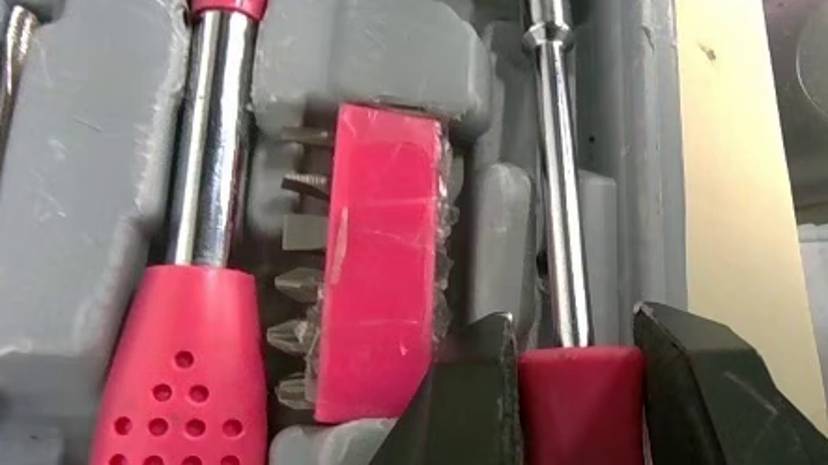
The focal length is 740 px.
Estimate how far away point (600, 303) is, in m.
0.110
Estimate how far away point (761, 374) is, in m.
0.077
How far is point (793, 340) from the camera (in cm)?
13.1
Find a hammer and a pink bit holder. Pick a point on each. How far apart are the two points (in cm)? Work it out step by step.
Hammer: pixel (217, 187), depth ≈ 10.4 cm
Pink bit holder: pixel (378, 249), depth ≈ 10.4 cm
Gap in the image plane ≈ 2.4 cm
Depth gap = 10.4 - 10.4 = 0.0 cm
Distance = √(gap in the image plane² + depth gap²) = √(2.4² + 0.0²) = 2.4 cm
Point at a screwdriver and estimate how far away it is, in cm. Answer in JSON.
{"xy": [548, 94], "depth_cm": 11.6}
